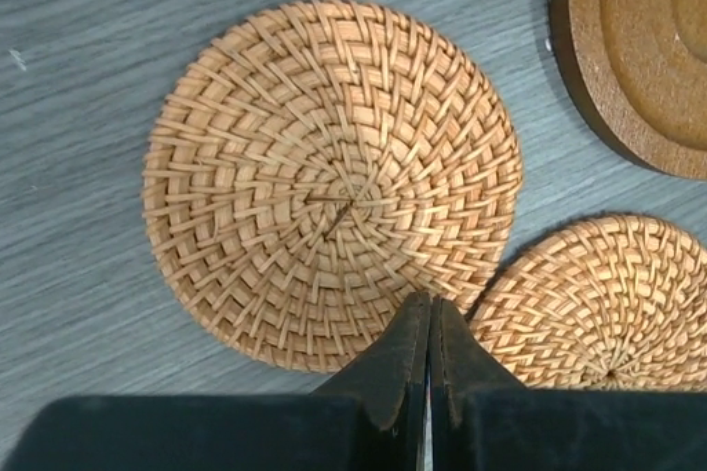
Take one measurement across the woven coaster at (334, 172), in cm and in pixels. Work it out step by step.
Real size ≈ 9.7 cm
Edges: (155, 258), (497, 98)
Apparent size = √((497 − 155)² + (258 − 98)²) = 378 px
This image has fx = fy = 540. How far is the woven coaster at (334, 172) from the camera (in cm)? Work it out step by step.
Depth = focal length × real size ÷ apparent size = 540 × 9.7 ÷ 378 = 13.9 cm
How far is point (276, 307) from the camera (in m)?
0.145
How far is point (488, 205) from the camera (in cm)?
15.4
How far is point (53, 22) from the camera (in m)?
0.119
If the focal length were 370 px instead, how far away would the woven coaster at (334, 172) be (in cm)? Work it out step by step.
Depth = focal length × real size ÷ apparent size = 370 × 9.7 ÷ 378 = 9.5 cm
